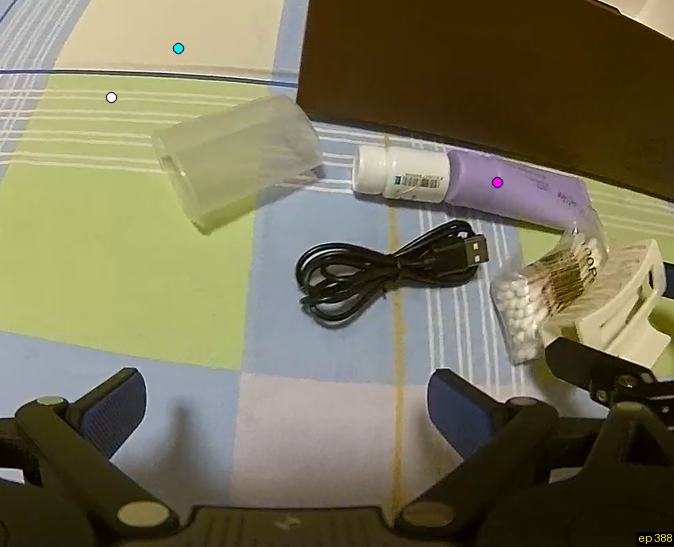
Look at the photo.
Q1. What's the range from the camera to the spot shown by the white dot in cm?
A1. 25.4

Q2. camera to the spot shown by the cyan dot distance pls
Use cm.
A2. 27.7

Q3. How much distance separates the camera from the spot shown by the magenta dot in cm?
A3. 24.1

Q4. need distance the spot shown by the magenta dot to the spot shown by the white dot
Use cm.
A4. 22.5

